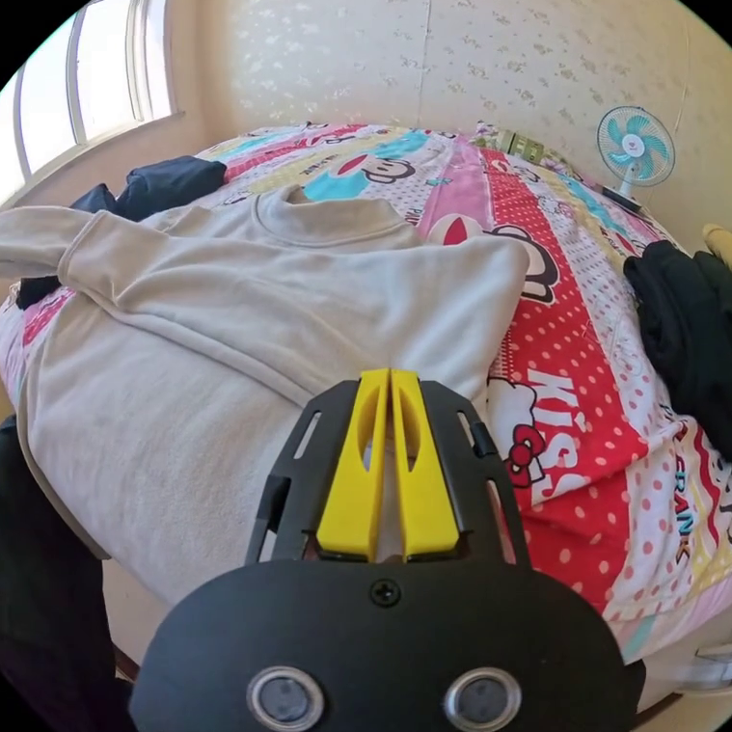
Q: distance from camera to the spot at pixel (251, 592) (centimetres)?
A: ~4.0 cm.
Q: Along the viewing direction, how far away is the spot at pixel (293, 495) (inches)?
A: ~2.7 in.
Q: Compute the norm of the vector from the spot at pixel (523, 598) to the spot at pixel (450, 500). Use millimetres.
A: ~32 mm.
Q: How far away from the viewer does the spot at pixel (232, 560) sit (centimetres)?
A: ~11.8 cm.
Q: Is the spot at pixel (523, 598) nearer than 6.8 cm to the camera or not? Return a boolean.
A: True
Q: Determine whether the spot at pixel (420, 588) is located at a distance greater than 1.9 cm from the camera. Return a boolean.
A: True
